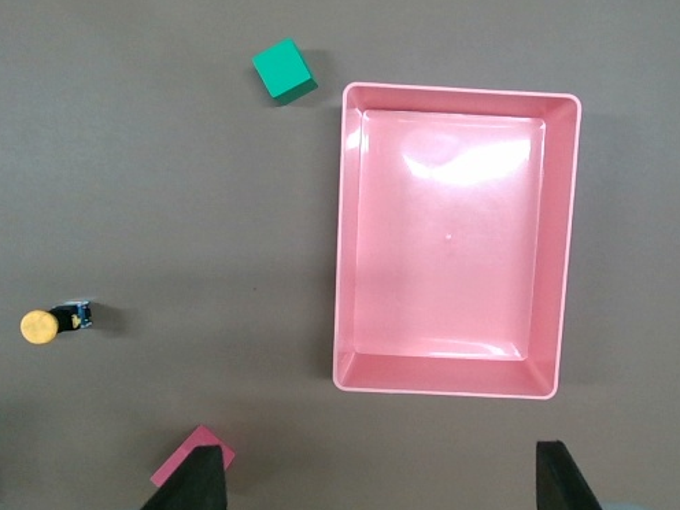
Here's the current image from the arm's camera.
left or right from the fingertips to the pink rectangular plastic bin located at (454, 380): right
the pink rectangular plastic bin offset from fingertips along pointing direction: 42.4 centimeters
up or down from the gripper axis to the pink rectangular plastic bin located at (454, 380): down
